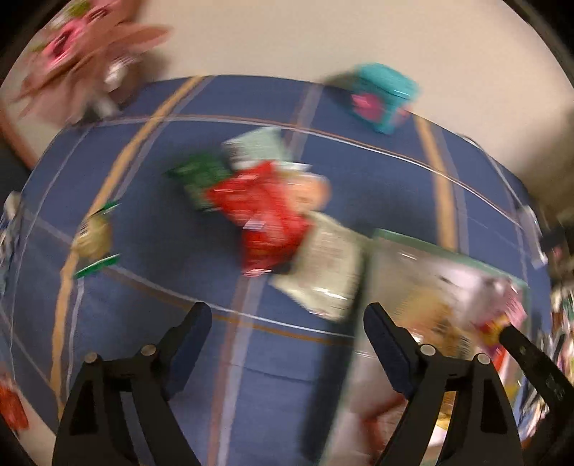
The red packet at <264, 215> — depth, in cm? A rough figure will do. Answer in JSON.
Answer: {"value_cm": 16}
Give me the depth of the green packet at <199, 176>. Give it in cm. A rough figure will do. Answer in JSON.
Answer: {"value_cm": 19}
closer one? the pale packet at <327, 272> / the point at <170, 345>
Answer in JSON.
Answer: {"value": "point at <170, 345>"}
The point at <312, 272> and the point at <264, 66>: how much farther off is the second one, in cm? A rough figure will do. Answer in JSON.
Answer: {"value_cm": 12}
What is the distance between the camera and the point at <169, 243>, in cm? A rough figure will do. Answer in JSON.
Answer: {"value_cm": 19}
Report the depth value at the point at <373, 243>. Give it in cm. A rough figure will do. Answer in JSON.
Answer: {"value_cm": 17}
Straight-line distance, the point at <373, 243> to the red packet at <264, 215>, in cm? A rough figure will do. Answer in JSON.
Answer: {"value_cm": 9}
